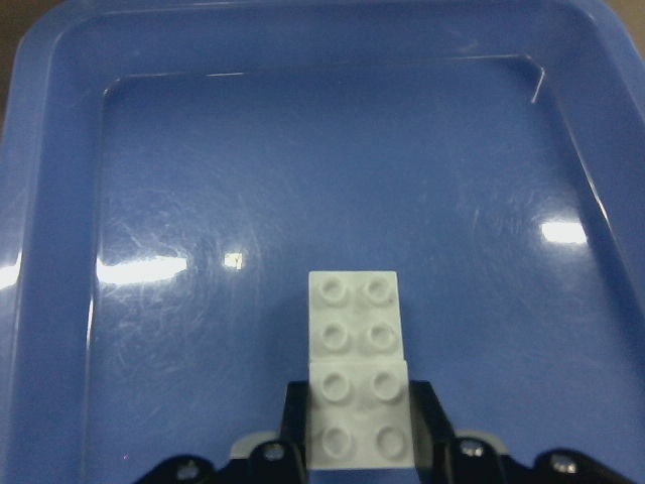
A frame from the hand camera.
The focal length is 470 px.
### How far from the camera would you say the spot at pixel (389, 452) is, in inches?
~5.7 inches.

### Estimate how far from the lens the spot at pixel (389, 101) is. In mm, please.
~228 millimetres.

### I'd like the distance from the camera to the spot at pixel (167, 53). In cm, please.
~21.8 centimetres.

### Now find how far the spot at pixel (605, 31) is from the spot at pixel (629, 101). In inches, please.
~1.5 inches.

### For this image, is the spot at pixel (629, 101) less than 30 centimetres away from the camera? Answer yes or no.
Yes.

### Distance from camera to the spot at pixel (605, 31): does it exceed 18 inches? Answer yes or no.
No.

